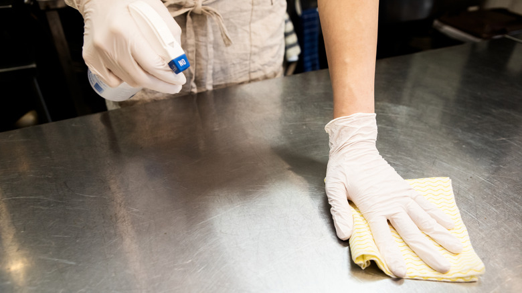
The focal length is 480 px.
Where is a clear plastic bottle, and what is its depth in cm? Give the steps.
Location: (110, 91)
Opposite edges: (89, 81), (133, 95)
Size in pixels = √((133 − 89)² + (95 − 81)²) = 46 px
Actual size ≈ 6.6 cm
Distance = focal length × actual size / size in pixels = 480 × 6.6 / 46 = 68.9 cm
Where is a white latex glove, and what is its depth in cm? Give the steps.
Location: (381, 197)
Opposite edges: (326, 126), (442, 272)
Size in pixels = √((442 − 326)² + (272 − 126)²) = 186 px
Actual size ≈ 22.9 cm
Distance = focal length × actual size / size in pixels = 480 × 22.9 / 186 = 59.1 cm
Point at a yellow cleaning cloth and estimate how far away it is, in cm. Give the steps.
Location: (414, 264)
Opposite edges: (350, 237), (469, 240)
Size in pixels = √((469 − 350)² + (240 − 237)²) = 119 px
Actual size ≈ 13.3 cm
Distance = focal length × actual size / size in pixels = 480 × 13.3 / 119 = 53.6 cm
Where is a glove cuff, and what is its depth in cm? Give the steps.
Location: (351, 130)
Opposite edges: (328, 135), (376, 123)
Size in pixels = √((376 − 328)² + (135 − 123)²) = 49 px
Actual size ≈ 6.7 cm
Distance = focal length × actual size / size in pixels = 480 × 6.7 / 49 = 65.6 cm
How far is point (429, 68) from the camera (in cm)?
93.1
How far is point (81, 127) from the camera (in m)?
0.742
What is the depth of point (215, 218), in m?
0.588
